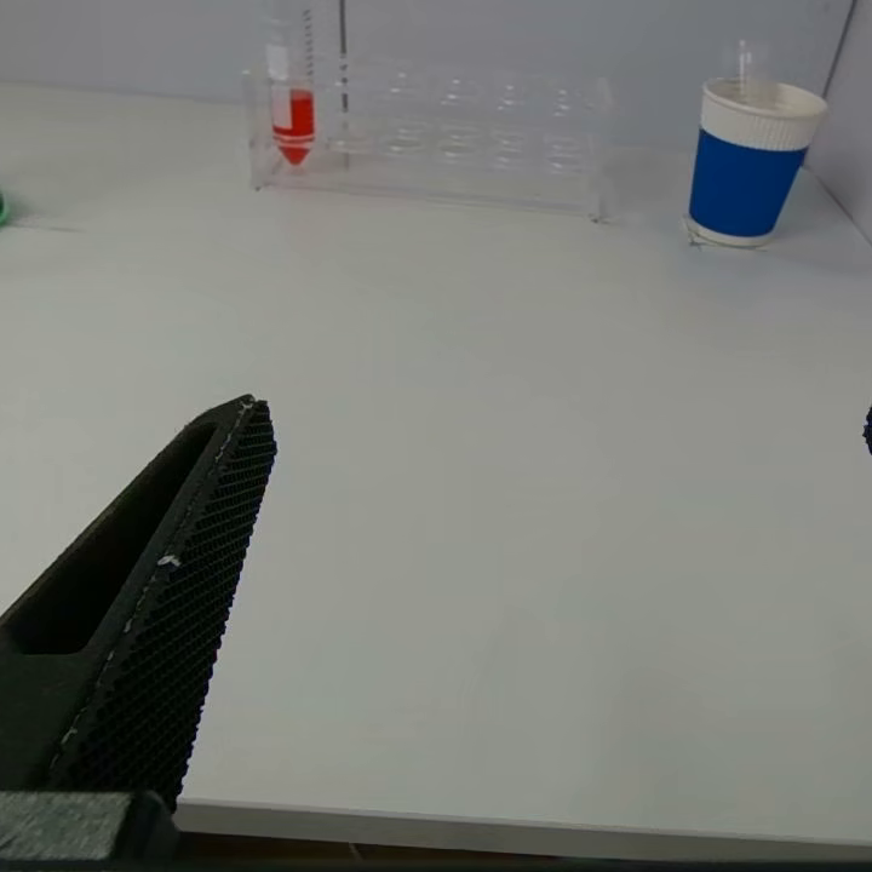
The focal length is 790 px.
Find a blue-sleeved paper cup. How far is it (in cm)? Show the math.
Pixel: (753, 141)
Edges: (696, 157), (797, 170)
Size in the image = √((797 − 696)² + (170 − 157)²) = 102 px
Actual size ≈ 6.3 cm
Distance = focal length × actual size / size in the image = 790 × 6.3 / 102 = 48.8 cm
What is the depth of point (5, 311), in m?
0.386
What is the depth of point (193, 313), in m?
0.401
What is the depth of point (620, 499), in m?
0.324
